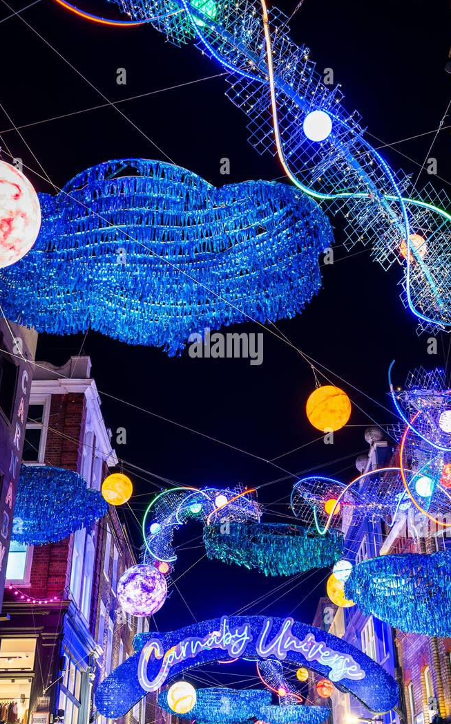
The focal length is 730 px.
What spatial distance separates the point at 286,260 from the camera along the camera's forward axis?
837cm

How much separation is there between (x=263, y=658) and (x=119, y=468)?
680 inches

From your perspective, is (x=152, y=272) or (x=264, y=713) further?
(x=264, y=713)

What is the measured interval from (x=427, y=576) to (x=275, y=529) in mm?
3435

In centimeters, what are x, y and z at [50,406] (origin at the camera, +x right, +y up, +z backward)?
(-656, -168, -2728)

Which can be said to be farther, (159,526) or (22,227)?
(159,526)

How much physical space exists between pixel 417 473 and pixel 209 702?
18134 mm

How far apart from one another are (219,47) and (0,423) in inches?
443

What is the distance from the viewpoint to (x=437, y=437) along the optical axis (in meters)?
13.1

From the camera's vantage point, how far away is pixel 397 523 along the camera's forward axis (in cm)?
2622

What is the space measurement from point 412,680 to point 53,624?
1217 centimetres

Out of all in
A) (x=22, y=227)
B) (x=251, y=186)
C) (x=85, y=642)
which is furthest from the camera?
(x=85, y=642)

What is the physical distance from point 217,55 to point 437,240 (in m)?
3.46

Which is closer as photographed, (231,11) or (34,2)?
(231,11)

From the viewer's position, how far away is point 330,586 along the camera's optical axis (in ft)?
70.0

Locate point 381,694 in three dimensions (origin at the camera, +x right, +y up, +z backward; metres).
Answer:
(4.17, -8.88, -19.31)

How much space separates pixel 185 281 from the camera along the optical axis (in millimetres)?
8594

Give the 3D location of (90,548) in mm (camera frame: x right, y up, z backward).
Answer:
(-5365, -7364, -28774)

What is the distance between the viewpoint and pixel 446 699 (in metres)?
20.5

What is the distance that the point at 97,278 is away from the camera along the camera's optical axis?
862 centimetres

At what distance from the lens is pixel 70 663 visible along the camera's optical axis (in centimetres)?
2478

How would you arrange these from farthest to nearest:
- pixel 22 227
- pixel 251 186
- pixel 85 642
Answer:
pixel 85 642 → pixel 251 186 → pixel 22 227

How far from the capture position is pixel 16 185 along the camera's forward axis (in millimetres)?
6581
